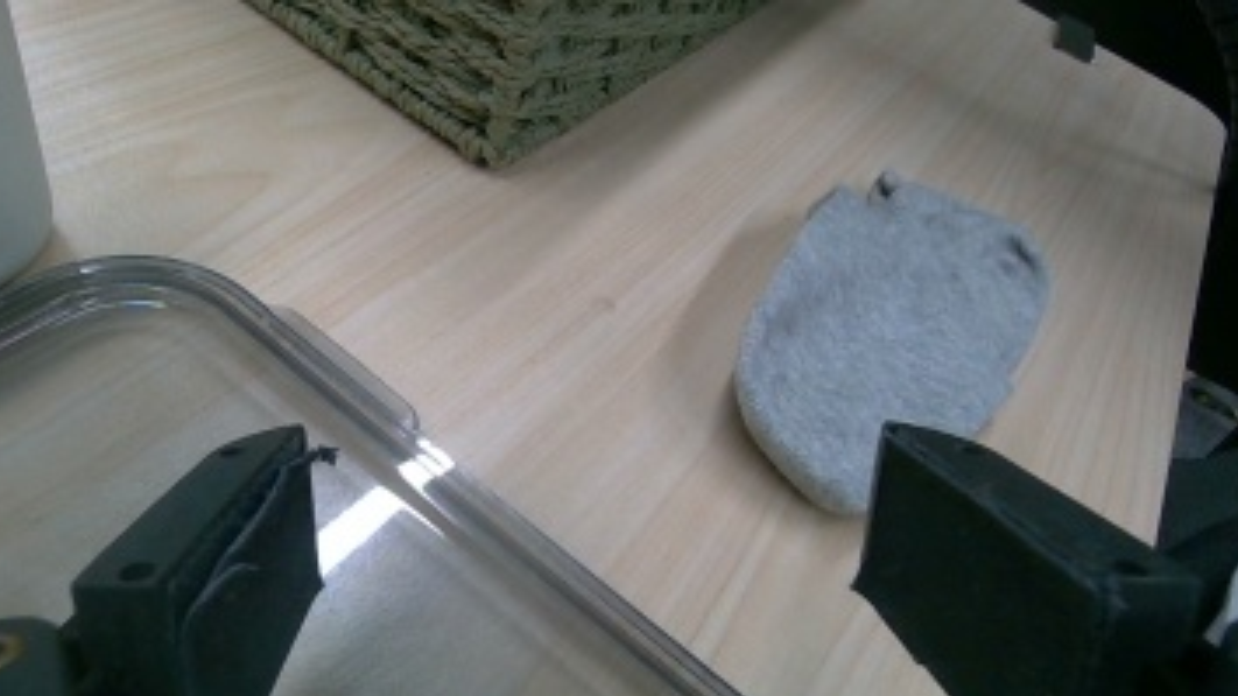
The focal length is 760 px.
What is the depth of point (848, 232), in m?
0.22
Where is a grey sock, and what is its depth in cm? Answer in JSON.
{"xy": [897, 316], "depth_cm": 22.0}
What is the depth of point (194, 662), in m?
0.07
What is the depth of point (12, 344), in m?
0.15
